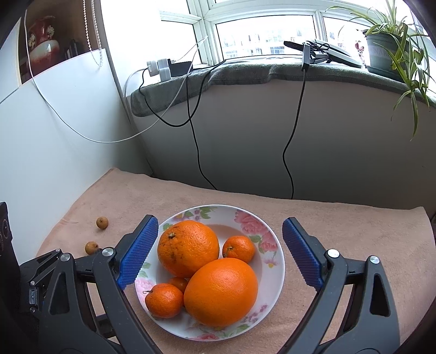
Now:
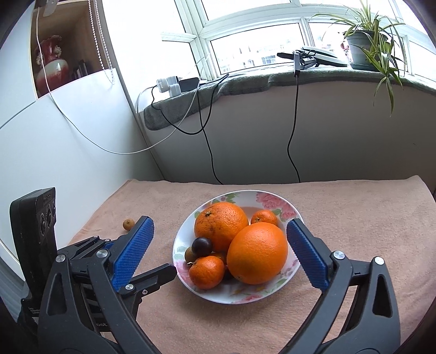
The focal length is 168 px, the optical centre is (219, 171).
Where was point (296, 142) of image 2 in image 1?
[295, 147]
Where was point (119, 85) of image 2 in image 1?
[108, 67]
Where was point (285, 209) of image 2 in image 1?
[266, 238]
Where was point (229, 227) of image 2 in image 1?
[192, 258]
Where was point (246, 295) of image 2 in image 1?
[203, 332]
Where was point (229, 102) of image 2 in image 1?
[221, 92]
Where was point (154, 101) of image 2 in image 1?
[143, 85]
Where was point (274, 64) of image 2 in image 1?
[282, 55]
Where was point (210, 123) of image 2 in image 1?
[199, 114]
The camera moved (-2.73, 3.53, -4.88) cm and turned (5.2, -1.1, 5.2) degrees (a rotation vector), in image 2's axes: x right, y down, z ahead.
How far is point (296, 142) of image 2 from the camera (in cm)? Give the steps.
In image 1: (295, 147)
Lens distortion: too large to triangulate
Depth by eye ≈ 37.5 cm
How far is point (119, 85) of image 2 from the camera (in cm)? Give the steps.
In image 1: (108, 67)
Lens distortion: too large to triangulate
Depth by eye ≈ 45.4 cm
